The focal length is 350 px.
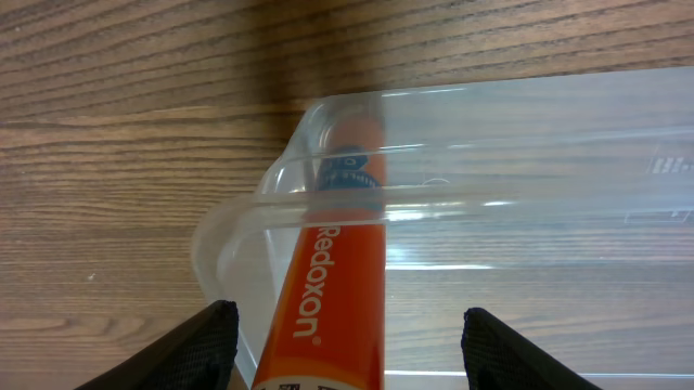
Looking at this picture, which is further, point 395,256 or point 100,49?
point 395,256

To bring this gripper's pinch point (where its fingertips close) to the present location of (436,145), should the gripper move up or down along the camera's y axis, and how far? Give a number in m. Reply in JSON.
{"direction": "up", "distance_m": 0.058}

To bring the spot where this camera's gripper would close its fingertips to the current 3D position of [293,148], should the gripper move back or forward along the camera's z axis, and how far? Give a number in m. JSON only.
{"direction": "forward", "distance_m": 0.081}

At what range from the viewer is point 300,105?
0.165 m

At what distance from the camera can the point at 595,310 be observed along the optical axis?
0.235 m

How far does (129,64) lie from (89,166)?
0.070 metres

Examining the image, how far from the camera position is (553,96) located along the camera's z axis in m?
0.155

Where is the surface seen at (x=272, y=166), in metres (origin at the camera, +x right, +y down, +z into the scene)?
(-0.040, -0.015, 0.184)

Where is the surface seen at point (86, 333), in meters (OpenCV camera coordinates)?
(-0.218, 0.114, 0.289)

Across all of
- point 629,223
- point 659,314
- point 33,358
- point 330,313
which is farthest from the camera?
point 33,358

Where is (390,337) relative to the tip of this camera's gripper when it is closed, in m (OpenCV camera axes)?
(0.033, 0.073, 0.170)

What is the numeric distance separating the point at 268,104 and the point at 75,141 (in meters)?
0.109

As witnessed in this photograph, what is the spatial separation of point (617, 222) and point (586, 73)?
0.093 m

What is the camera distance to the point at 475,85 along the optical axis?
0.155 metres

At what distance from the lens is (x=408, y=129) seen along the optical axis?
0.169 metres

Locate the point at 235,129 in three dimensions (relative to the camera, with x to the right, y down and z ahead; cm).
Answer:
(-5.6, -3.3, 17.4)

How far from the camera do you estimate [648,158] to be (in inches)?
6.66

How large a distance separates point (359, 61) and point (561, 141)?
103 mm

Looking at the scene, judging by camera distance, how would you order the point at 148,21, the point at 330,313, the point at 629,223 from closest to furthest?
the point at 330,313
the point at 148,21
the point at 629,223

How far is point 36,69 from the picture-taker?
0.535 feet

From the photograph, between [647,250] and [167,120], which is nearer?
[167,120]

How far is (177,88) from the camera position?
0.164 m

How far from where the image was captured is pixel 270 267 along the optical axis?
0.227 metres

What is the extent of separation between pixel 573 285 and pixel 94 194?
0.976 ft

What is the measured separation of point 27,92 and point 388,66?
0.175m

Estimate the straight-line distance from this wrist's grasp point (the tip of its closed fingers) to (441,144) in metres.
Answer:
0.107
